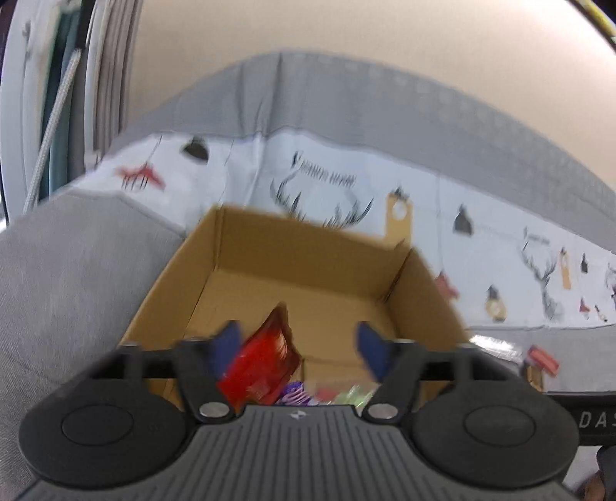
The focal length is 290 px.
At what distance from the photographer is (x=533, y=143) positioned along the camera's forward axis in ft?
1.884

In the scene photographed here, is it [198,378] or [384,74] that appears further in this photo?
[384,74]

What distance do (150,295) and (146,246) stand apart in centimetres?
7.0

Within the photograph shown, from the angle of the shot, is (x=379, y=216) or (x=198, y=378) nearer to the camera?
(x=198, y=378)

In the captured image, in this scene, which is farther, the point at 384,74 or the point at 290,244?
the point at 384,74

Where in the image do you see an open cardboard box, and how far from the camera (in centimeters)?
(308, 247), 38.8 centimeters

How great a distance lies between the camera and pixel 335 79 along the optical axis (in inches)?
21.19

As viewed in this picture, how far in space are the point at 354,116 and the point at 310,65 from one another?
16.7 cm

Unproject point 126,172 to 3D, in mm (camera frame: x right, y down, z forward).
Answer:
(-228, -112, 311)

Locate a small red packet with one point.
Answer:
(543, 358)

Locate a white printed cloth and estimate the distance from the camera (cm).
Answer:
(443, 216), 53.0 cm

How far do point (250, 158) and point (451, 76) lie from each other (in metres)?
0.630

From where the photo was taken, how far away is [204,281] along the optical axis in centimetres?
36.2

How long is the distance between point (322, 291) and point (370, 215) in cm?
17.4

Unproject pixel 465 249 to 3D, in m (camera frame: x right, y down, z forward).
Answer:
(0.340, -0.017, 0.522)

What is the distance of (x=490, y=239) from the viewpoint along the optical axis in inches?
21.39

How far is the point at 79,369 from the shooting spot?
5.15 inches

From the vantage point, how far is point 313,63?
541 mm

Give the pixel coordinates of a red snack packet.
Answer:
[262, 366]

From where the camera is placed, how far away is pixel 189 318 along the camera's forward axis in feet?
1.025

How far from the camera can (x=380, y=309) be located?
0.415 meters
